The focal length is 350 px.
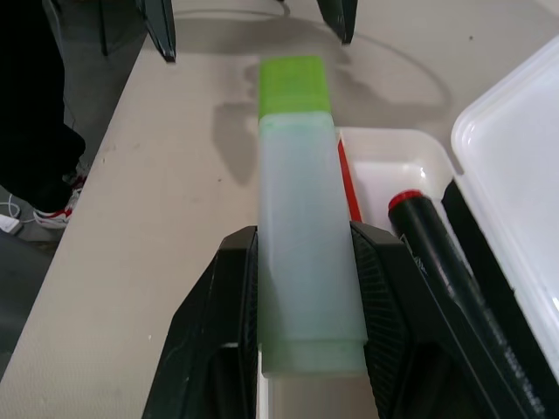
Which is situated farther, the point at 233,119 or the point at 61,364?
the point at 233,119

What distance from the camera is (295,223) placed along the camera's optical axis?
0.092 m

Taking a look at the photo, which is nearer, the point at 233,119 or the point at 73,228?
the point at 73,228

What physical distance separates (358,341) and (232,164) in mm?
131

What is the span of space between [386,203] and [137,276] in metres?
0.123

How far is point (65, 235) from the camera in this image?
15.6cm

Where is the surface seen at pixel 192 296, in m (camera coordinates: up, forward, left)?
(-0.017, 0.067, 0.016)

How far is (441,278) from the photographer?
13.7 cm

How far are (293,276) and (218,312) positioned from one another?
25 mm

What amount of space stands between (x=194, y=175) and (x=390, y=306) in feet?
0.458

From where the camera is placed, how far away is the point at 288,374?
0.075 metres

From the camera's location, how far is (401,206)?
0.157 m

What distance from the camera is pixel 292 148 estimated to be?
10.9 cm

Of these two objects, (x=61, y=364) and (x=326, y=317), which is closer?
(x=326, y=317)

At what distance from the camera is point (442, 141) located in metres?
0.203

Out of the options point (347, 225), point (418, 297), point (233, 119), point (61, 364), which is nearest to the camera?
point (418, 297)

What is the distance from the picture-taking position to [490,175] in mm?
154

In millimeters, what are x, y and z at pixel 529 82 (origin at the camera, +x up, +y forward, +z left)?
(56, 150, -113)

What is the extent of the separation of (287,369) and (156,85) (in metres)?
0.217

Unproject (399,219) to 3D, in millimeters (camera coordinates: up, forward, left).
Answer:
(-5, 156, -57)

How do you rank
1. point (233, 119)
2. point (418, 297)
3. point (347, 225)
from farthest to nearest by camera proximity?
point (233, 119) > point (347, 225) > point (418, 297)

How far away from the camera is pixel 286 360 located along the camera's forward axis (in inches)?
2.97
